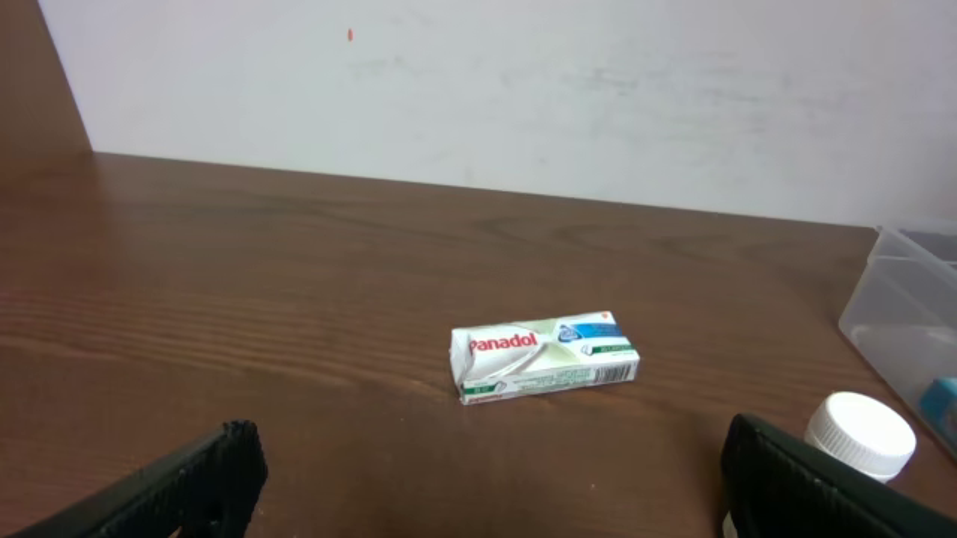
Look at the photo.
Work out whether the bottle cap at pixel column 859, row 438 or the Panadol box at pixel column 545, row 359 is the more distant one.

the Panadol box

